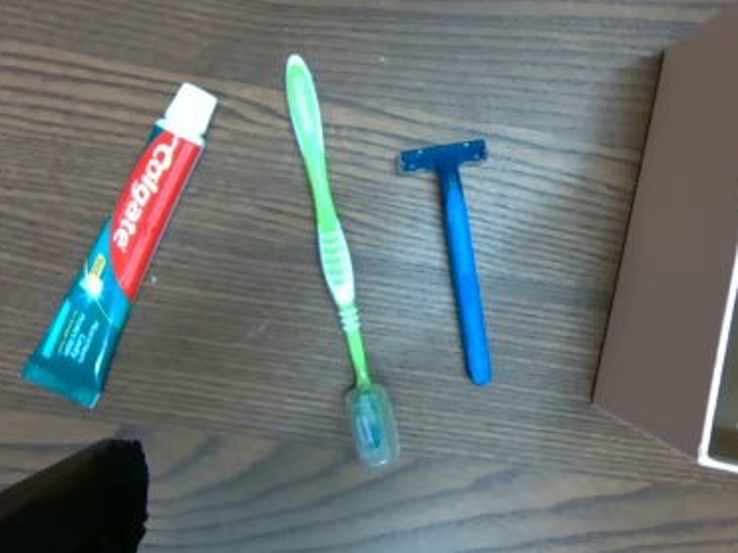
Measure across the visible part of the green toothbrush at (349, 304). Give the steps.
Real span: about 18.7 cm
Edge pixels: (299, 55), (381, 463)
Span in the image = sqrt((381 - 299)^2 + (463 - 55)^2) = 416 px
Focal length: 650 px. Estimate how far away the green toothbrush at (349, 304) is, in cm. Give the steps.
Depth = focal length * real span / span in the image = 650 * 18.7 / 416 = 29.2 cm
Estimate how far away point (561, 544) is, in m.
0.31
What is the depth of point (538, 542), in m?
0.31
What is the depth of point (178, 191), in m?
0.28
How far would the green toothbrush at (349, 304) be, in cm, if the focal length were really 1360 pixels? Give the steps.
Depth = focal length * real span / span in the image = 1360 * 18.7 / 416 = 61.1 cm
